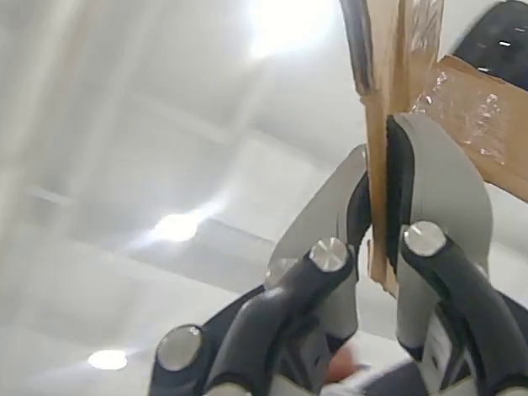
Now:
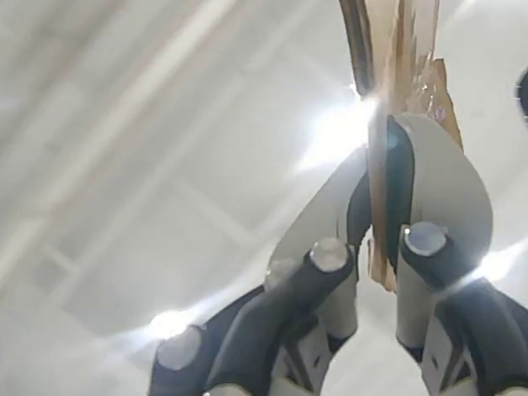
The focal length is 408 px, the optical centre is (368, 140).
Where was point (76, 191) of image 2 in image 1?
[36, 130]
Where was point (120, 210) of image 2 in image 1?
[89, 138]
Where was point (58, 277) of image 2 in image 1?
[52, 210]
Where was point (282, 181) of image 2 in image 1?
[243, 75]
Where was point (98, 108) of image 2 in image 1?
[25, 39]
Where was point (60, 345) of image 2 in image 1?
[79, 269]
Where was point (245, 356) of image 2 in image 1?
on the gripper
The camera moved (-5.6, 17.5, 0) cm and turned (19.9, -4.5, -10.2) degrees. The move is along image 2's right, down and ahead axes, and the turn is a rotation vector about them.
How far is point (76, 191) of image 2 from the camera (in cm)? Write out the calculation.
Match in image 1: (36, 130)
Lens distortion: too large to triangulate
Depth ≈ 398.3 cm
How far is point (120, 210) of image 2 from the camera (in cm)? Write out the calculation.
Match in image 1: (89, 138)
Lens distortion: too large to triangulate
Depth ≈ 403.2 cm
